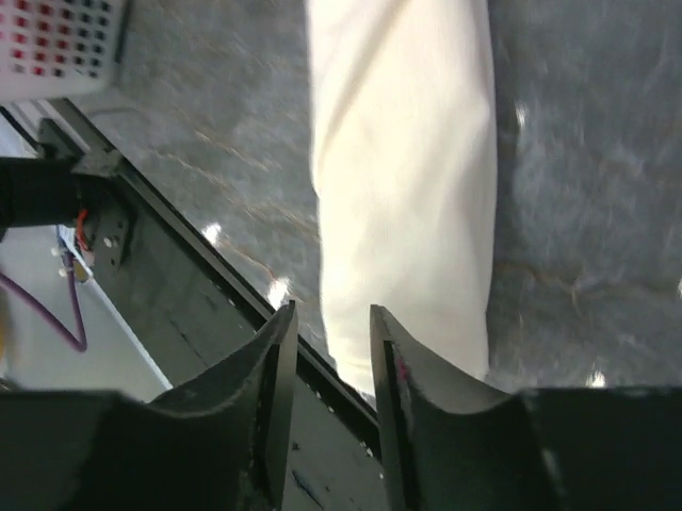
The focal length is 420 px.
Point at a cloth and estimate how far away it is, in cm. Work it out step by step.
Location: (403, 164)
Edges: (317, 197), (495, 192)
Apparent size = √((495 - 317)² + (197 - 192)²) = 178 px
Physical size ≈ 7.7 cm
Depth = focal length · physical size / apparent size = 420 · 7.7 / 178 = 18.2 cm
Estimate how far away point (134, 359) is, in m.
0.392
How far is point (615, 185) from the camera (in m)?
0.148
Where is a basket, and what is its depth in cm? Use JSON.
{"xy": [60, 45], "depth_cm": 28.8}
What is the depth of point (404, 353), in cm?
9.7
